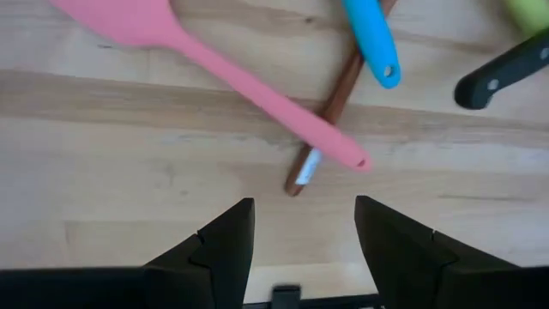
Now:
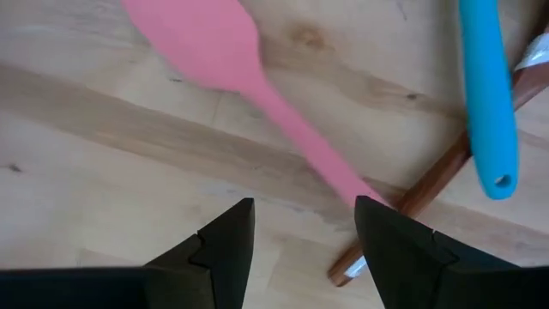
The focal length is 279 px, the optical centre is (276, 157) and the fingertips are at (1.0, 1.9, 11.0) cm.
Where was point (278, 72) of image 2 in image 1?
[190, 21]
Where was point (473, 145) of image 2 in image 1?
[364, 52]
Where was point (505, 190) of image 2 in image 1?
[393, 78]
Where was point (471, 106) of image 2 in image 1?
[353, 21]
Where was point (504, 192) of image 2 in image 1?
[393, 80]
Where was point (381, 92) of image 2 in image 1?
[282, 21]
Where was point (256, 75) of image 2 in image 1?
[173, 27]
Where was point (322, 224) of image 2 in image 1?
[267, 146]
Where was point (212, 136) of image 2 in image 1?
[151, 90]
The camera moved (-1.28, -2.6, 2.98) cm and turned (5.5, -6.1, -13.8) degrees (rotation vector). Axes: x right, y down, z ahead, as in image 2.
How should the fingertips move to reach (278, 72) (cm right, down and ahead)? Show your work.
Same point in image 1: (190, 21)
Lens distortion: small
With the camera's turn undone = (190, 21) rotated by (-5.5, 6.1, 13.8) degrees = (254, 43)
Parallax in y = 43 - 72 = -29 px
Pixels from centre = 43 - 157 = -114 px
Depth = (focal length * move down - pixels from centre * move ahead) / parallax = (279 * (-2.6) - (-114) * 2.98) / (-29) = (-725.4 - (-339.72)) / (-29) = -385.68 / (-29) = 13.3 cm
Right of the camera = (x - centre x) * depth / focal length = (278 - 276) * 13.3 / 279 = 0.1 cm
Down from the camera = (y - centre y) * depth / focal length = (72 - 157) * 13.3 / 279 = -4.1 cm
From the fingertips = (right, down, depth) - fingertips = (0.1, -4.1, 13.3) - (1.0, 1.9, 11.0) = (-0.9, -6.0, 2.3) cm
Between the fingers? no
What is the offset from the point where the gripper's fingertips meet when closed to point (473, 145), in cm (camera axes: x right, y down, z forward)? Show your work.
Same point in image 1: (364, 52)
Lens distortion: small
With the camera's turn undone = (364, 52) rotated by (-5.5, 6.1, 13.8) degrees = (415, 105)
Parallax in x = 415 - 473 = -58 px
Pixels from centre = 415 - 276 = 139 px
Depth = (focal length * move right - pixels from centre * move ahead) / parallax = (279 * (-1.28) - 139 * 2.98) / (-58) = (-357.12 - 414.22) / (-58) = -771.34 / (-58) = 13.3 cm
Right of the camera = (x - centre x) * depth / focal length = (473 - 276) * 13.3 / 279 = 9.4 cm
Down from the camera = (y - centre y) * depth / focal length = (145 - 157) * 13.3 / 279 = -0.6 cm
From the fingertips = (right, down, depth) - fingertips = (9.4, -0.6, 13.3) - (1.0, 1.9, 11.0) = (8.4, -2.5, 2.3) cm
Between the fingers? no
